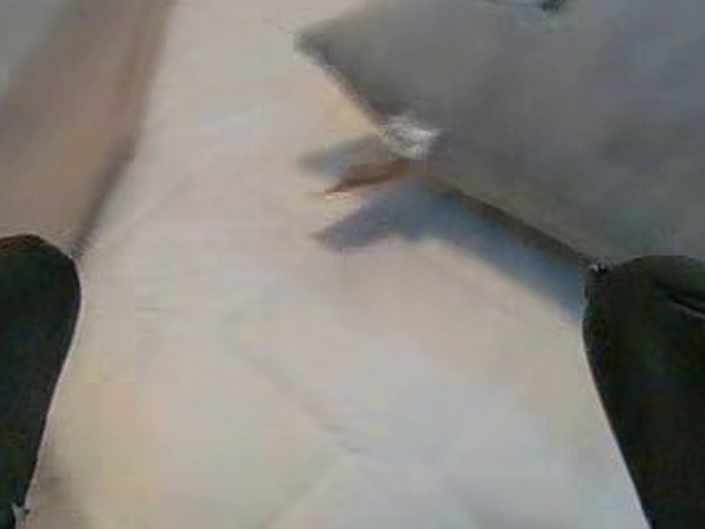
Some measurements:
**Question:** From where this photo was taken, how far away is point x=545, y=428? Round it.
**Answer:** 36cm

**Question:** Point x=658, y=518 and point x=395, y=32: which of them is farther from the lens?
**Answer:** point x=395, y=32

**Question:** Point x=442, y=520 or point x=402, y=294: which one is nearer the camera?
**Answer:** point x=442, y=520

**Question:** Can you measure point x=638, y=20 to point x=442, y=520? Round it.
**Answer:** 22cm

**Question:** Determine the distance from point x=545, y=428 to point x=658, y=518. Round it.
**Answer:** 27cm

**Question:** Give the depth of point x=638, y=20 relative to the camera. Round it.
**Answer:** 34cm

